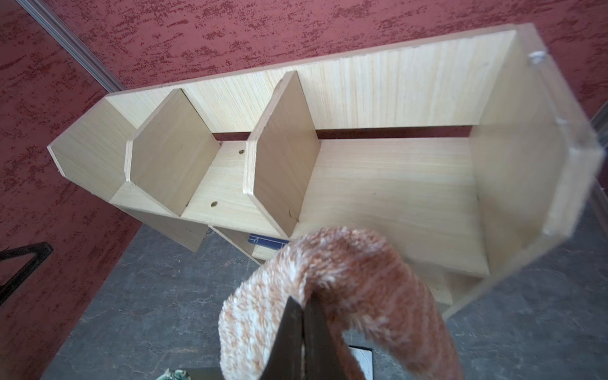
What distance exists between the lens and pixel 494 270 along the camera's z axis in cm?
17.1

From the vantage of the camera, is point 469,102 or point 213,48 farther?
point 213,48

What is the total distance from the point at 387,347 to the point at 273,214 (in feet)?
0.479

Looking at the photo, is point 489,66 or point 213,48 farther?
point 213,48

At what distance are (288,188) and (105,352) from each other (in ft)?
2.110

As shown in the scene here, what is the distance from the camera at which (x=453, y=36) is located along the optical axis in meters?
0.180

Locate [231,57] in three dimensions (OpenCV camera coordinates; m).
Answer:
(-0.170, -0.293, 0.520)

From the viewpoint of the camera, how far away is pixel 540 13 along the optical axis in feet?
1.101

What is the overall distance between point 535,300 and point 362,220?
35.7 centimetres

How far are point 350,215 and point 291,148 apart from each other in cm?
9.7

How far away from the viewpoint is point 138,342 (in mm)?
496

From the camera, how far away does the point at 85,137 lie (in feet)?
1.177

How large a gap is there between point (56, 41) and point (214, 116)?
633mm

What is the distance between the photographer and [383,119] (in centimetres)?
25.2

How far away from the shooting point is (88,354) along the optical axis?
51.9 cm

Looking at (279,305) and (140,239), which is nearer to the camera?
(279,305)

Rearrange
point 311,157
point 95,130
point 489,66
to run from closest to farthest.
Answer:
1. point 489,66
2. point 311,157
3. point 95,130

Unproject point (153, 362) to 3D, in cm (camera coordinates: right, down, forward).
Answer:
(-32.1, 35.7, 46.3)

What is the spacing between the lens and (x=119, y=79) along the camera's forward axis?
67.4 cm

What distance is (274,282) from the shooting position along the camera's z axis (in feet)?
0.329

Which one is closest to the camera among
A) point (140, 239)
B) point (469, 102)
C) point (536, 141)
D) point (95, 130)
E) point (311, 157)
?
point (536, 141)

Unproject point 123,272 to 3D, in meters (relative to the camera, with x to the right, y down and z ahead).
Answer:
(-0.526, 0.239, 0.632)

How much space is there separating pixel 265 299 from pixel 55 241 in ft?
2.685
